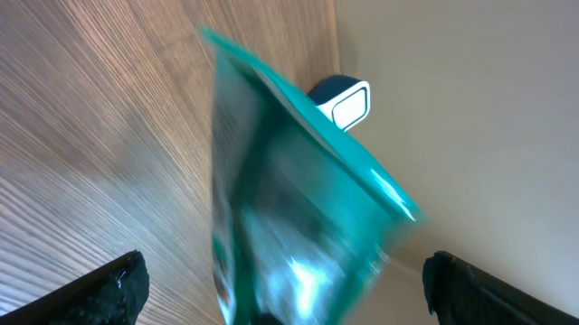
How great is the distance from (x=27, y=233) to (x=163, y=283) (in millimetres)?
200

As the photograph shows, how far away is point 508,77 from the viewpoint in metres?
0.421

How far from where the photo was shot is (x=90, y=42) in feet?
0.837

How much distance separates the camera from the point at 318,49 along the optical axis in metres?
0.521

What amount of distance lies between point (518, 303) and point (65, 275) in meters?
0.392

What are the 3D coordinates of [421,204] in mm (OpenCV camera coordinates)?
(338, 105, 756)

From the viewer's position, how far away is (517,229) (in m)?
0.613

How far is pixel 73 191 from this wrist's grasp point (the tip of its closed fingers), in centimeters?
28.7

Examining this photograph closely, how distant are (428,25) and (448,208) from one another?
447 mm

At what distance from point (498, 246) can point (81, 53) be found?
2.787 ft

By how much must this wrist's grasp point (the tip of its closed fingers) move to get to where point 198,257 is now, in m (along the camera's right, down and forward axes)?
(-0.145, 0.116, 0.371)

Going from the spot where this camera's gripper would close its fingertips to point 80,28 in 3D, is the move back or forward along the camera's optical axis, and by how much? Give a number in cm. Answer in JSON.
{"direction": "forward", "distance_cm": 15.1}

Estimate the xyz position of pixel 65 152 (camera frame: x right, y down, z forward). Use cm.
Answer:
(-20.8, -1.1, 27.0)

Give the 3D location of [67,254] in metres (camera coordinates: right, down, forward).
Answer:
(-0.233, 0.095, 0.304)

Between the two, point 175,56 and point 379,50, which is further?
point 379,50

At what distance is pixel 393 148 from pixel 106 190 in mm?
568

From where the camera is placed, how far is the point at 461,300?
8.0cm

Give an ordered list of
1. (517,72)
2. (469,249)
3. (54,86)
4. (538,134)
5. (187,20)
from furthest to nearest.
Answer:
(469,249) > (538,134) > (517,72) > (187,20) > (54,86)

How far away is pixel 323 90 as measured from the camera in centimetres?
52.4

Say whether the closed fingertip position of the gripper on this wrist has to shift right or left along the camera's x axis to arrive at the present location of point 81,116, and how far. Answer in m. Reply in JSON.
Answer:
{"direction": "left", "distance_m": 0.193}

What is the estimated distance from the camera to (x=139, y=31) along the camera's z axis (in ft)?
0.931

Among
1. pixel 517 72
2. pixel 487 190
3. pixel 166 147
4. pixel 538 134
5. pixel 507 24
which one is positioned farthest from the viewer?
pixel 487 190

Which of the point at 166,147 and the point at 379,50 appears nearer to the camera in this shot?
the point at 166,147

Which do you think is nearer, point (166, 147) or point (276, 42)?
point (166, 147)

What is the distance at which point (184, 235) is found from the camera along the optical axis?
424 millimetres

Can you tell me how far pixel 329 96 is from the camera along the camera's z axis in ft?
1.654

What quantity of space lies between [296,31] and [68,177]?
361 millimetres
